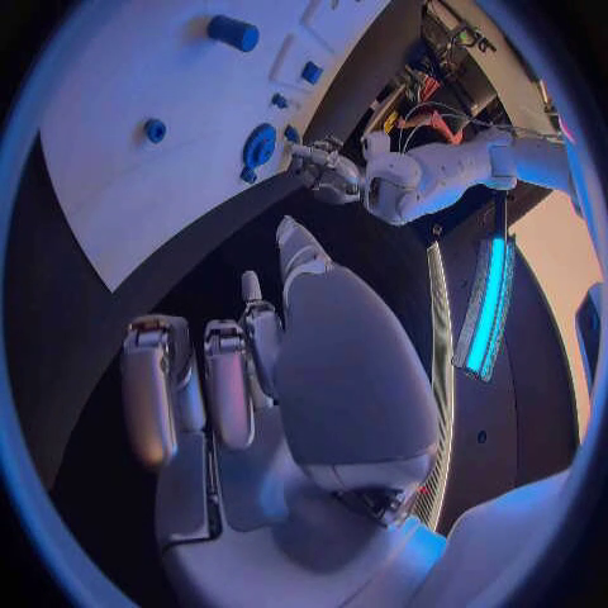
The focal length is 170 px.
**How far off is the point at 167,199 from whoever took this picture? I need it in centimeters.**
About 14.1 centimetres from the camera.

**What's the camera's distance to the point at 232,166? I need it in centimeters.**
Close to 20.5 centimetres.

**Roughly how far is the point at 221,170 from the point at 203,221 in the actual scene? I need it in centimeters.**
roughly 8.3 centimetres

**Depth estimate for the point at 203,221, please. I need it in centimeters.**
About 24.3 centimetres.

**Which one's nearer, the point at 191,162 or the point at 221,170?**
The point at 191,162 is in front.

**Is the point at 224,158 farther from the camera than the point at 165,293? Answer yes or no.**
No.

